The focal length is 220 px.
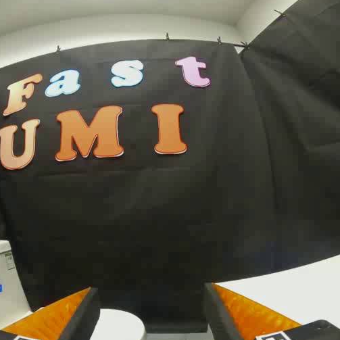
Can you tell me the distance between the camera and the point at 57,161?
47.86 inches

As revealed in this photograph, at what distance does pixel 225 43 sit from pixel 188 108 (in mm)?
863

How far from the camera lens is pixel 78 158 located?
122.7cm

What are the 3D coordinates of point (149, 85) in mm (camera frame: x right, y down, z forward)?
(-120, -642, 1327)

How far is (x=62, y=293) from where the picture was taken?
1149mm

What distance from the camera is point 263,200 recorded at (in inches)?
47.52

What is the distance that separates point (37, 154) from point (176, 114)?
3.025 ft

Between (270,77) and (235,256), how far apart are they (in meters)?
1.35

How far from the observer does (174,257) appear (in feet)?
3.90

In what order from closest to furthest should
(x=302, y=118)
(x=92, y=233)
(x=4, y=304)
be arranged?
(x=4, y=304)
(x=302, y=118)
(x=92, y=233)

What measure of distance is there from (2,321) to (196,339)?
123.4 centimetres

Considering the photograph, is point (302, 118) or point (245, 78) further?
point (245, 78)

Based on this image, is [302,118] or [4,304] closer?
[4,304]

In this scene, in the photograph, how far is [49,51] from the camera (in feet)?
4.49

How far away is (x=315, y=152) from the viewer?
3.186ft

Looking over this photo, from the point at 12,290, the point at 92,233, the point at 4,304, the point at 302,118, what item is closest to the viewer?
the point at 4,304

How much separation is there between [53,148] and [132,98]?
60.9 cm

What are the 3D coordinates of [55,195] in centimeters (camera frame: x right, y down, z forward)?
(-70.8, 16.6, 120.5)

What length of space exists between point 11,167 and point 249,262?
1.72 metres

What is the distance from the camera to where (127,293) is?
1154mm

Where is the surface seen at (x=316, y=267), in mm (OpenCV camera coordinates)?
(506, 347, 535)

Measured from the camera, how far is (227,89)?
52.99 inches

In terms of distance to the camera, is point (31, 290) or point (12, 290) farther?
point (31, 290)
